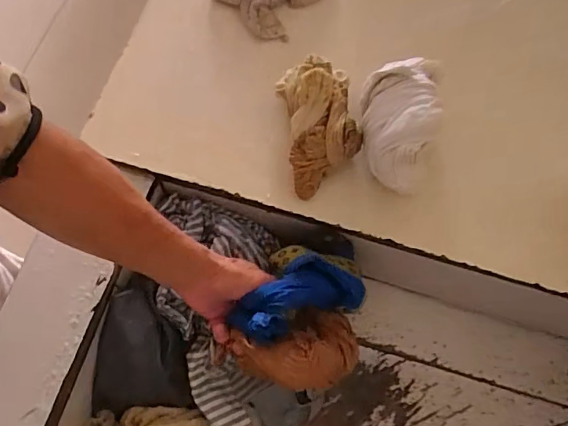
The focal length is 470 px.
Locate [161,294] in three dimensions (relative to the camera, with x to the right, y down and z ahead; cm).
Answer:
(-13.0, 8.7, 49.6)

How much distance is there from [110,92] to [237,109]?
0.505 feet

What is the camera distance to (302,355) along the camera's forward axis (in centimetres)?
45.8

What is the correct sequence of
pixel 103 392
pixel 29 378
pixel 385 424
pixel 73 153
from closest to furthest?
pixel 73 153, pixel 29 378, pixel 103 392, pixel 385 424

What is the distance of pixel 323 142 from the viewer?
1.598 ft

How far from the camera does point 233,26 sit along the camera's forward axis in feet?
1.94

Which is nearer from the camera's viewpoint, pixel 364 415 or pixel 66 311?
pixel 66 311

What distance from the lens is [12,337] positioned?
444 mm

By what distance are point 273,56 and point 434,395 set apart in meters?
0.45

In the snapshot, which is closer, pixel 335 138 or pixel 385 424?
pixel 335 138

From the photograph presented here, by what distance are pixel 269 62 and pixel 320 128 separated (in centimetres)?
14.8

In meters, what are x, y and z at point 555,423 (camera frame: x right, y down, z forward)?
(0.315, 0.245, 0.575)

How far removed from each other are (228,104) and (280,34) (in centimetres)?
11.4

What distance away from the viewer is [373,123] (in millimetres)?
483

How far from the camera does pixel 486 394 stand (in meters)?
0.58

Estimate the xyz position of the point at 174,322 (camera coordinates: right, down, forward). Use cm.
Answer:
(-11.6, 11.6, 49.5)

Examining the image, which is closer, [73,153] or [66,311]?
[73,153]

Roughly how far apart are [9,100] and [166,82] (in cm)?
30.6

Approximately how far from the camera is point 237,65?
1.905ft

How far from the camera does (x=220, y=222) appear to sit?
525 mm

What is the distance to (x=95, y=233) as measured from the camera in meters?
0.37

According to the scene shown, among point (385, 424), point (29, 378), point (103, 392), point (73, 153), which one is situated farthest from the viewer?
point (385, 424)

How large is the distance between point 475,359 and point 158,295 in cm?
38.9
